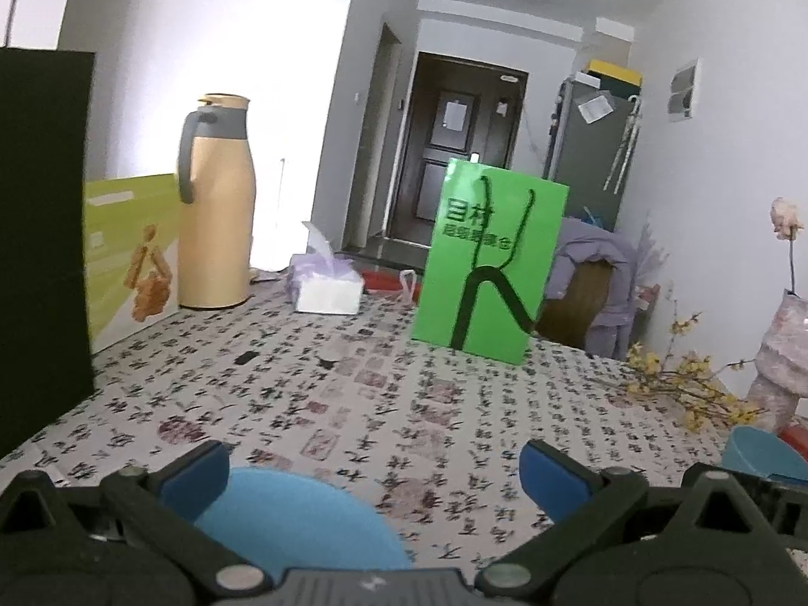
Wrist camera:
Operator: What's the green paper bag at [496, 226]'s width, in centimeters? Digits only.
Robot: 18.1
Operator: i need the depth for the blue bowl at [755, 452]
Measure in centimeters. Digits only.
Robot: 43.9
